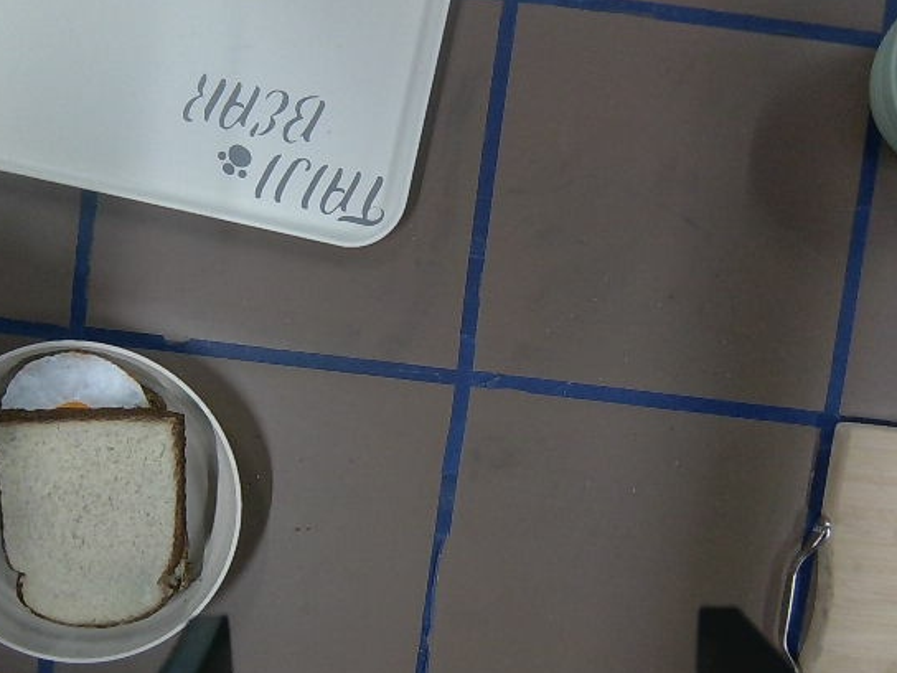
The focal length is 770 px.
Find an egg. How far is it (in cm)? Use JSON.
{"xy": [78, 380], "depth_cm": 46.5}
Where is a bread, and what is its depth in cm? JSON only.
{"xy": [93, 479], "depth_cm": 45.2}
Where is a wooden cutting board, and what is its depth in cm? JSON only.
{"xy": [866, 640], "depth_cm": 48.6}
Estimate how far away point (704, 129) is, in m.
0.48
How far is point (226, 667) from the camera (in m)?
0.14
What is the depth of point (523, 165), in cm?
47.9
